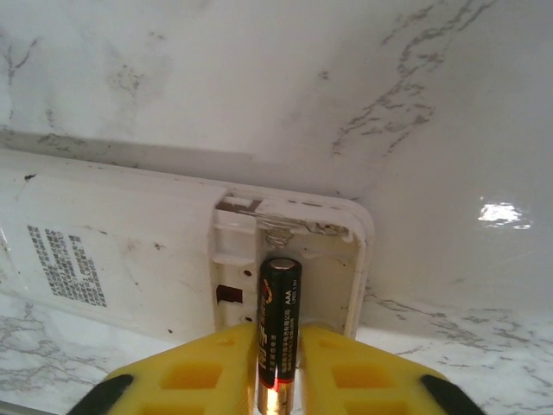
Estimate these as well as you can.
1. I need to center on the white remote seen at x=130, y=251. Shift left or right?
left
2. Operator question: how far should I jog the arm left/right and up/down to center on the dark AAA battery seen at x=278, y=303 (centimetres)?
0.0 cm right / 1.9 cm up
